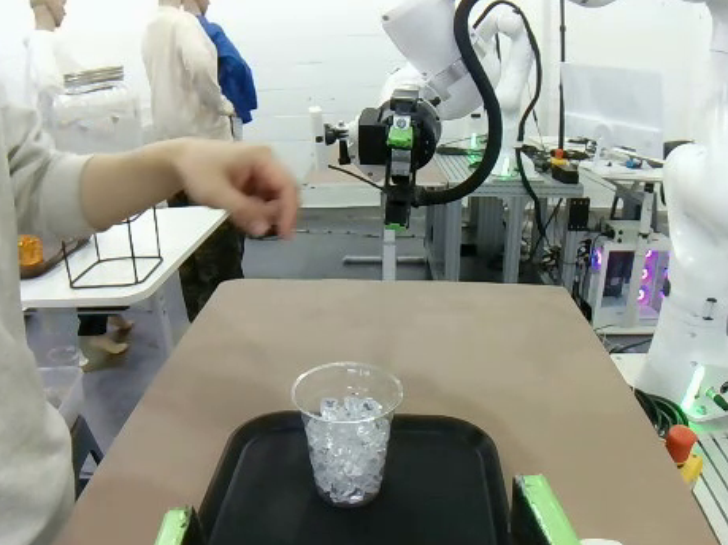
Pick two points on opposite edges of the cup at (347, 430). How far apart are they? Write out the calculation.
True span: about 12.8 cm
Edges: (347, 362), (347, 506)
Apparent span = 506 - 362 = 144 px
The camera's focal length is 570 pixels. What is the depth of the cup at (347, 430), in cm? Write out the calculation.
Depth = focal length * true span / apparent span = 570 * 12.8 / 144 = 50.7 cm
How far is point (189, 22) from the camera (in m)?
1.96
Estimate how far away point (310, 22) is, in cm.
355.0
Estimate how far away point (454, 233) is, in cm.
241.6
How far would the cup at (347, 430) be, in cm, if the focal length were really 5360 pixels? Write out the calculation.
Depth = focal length * true span / apparent span = 5360 * 12.8 / 144 = 476.4 cm
